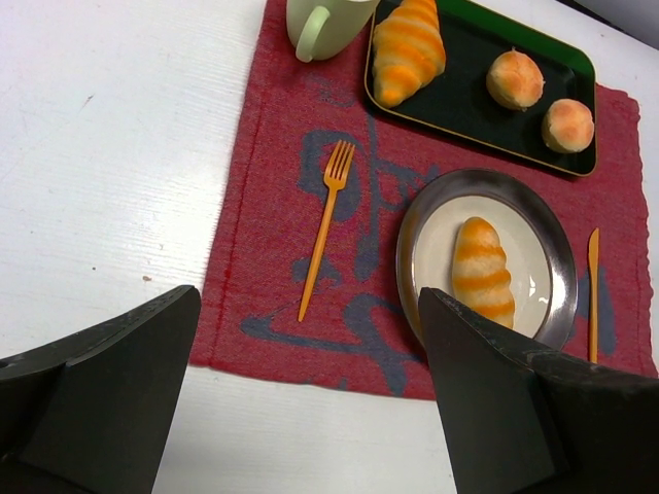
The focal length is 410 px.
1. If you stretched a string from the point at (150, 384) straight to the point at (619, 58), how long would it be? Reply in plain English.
Somewhere around 750 mm.
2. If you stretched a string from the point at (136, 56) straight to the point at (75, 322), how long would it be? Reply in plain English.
Somewhere around 244 mm.
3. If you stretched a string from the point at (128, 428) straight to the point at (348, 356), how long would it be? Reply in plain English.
Somewhere around 293 mm.
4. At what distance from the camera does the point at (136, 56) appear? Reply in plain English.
Estimated at 370 mm.
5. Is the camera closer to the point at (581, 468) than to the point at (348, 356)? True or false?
true
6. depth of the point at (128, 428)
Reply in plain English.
Roughly 97 mm.
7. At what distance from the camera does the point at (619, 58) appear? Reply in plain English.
Somewhere near 586 mm.
